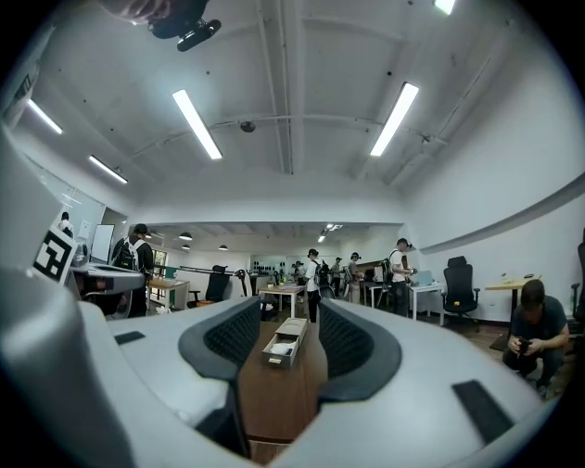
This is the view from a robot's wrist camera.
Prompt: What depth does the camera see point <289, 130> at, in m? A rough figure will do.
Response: 2.1 m.

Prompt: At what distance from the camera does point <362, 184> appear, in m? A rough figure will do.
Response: Around 3.1 m.

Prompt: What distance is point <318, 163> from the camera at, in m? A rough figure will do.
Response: Point <318, 163> sits about 3.0 m away.

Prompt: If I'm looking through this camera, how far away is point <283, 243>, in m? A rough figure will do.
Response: It's about 5.6 m away.

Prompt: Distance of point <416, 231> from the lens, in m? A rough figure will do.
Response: 2.6 m, roughly.

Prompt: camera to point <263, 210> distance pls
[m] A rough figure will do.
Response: 3.0 m or so.

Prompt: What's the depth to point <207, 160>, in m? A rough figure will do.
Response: Somewhere near 3.0 m.

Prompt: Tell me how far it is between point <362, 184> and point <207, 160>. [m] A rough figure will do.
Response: Roughly 3.9 m in a straight line.

